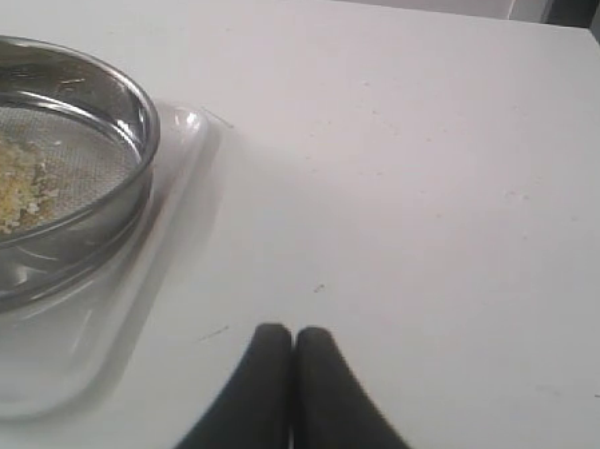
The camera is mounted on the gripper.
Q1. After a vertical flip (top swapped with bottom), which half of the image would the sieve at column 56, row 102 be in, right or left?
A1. left

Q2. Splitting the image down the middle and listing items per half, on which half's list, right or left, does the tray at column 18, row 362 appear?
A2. left

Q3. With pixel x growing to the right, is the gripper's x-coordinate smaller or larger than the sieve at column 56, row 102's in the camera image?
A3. larger

